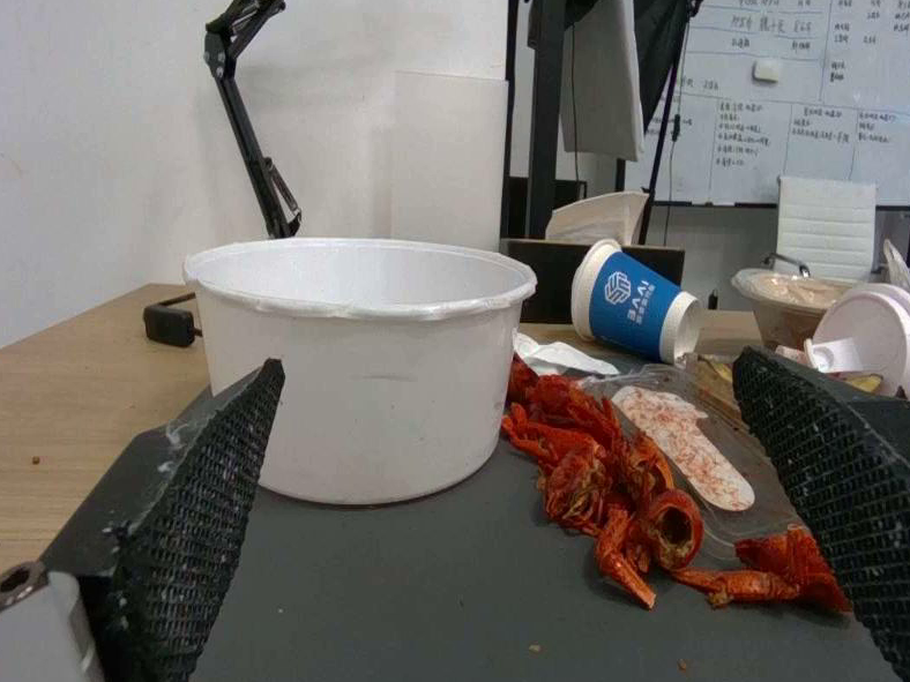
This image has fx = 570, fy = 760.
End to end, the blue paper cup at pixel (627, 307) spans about 138 millimeters.
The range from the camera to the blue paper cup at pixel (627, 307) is 597 millimeters.
